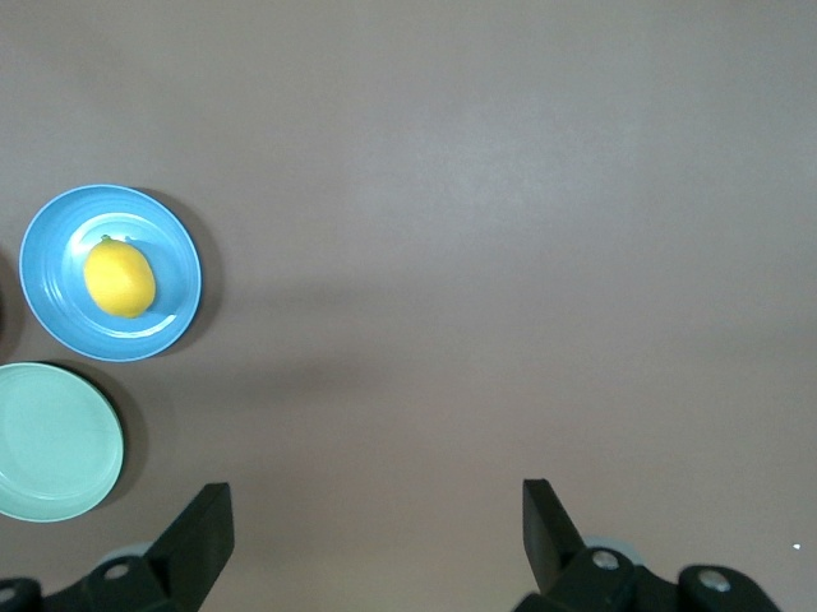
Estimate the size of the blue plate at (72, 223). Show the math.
Real size ~ 19.7 cm
Endpoints: (21, 273), (201, 273)
Apparent size = 201 - 21 = 180 px
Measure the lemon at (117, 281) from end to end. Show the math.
Real size ~ 7.0 cm
Endpoints: (104, 309), (134, 249)
Apparent size = sqrt((134 - 104)**2 + (309 - 249)**2) = 67 px
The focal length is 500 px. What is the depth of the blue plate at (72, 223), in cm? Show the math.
Distance from the camera = focal length * real size / apparent size = 500 * 19.7 / 180 = 54.7 cm
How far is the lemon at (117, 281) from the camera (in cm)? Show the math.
Distance from the camera = focal length * real size / apparent size = 500 * 7.0 / 67 = 52.2 cm
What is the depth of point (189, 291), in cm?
55.4
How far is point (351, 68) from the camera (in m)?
0.533
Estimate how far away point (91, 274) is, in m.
0.498
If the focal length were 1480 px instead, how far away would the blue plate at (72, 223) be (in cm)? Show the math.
Distance from the camera = focal length * real size / apparent size = 1480 * 19.7 / 180 = 162.0 cm
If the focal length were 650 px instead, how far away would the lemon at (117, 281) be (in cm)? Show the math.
Distance from the camera = focal length * real size / apparent size = 650 * 7.0 / 67 = 67.9 cm
